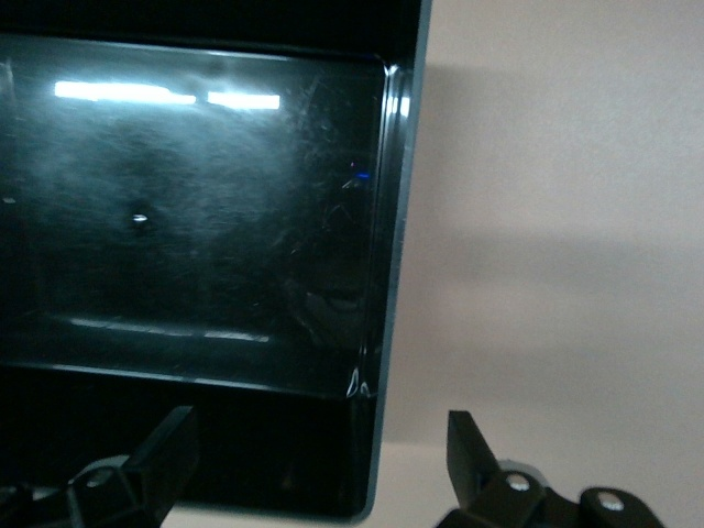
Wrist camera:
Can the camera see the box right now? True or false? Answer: true
